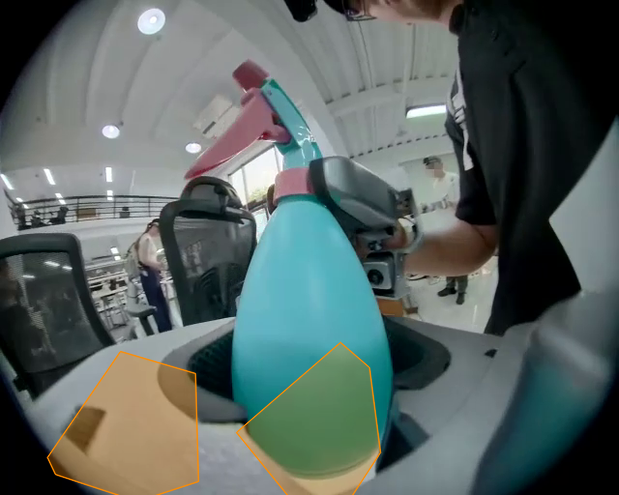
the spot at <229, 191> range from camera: 53.2 centimeters
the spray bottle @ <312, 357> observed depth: 5.8 centimeters
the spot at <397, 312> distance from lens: 98.0 centimeters
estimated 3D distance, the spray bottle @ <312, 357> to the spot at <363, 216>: 8.5 centimeters
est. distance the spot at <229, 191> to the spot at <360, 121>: 263.6 centimeters
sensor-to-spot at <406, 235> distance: 14.3 centimeters
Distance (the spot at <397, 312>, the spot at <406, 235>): 114.4 centimeters
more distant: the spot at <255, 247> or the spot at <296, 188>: the spot at <255, 247>
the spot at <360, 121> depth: 194.4 centimeters
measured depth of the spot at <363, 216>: 9.0 centimeters
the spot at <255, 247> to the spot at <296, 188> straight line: 77.1 centimeters
